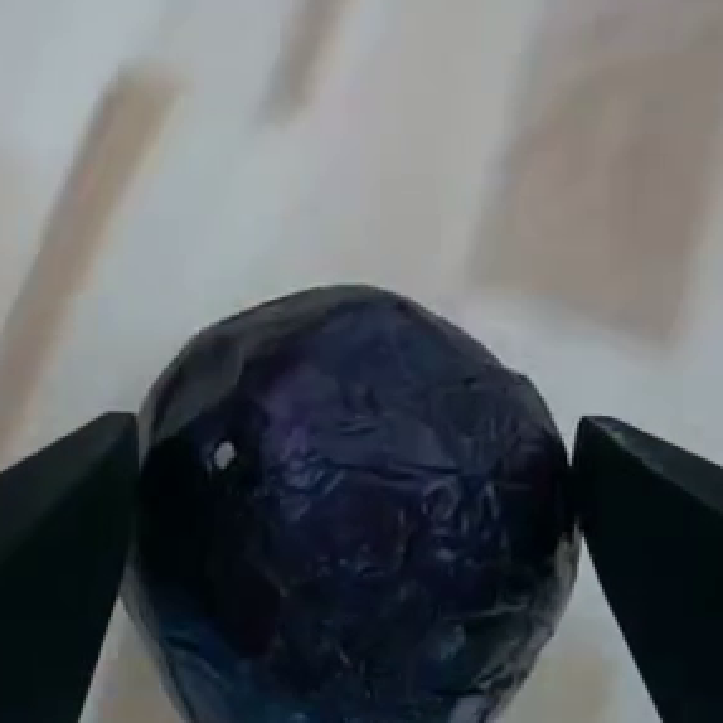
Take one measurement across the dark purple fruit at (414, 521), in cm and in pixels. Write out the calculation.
Real size ≈ 5.4 cm
Edges: (134, 521), (575, 521)
Size in pixels = 575 − 134 = 441 px
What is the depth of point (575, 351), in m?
0.165
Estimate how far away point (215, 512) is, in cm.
9.2
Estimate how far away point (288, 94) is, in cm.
17.9
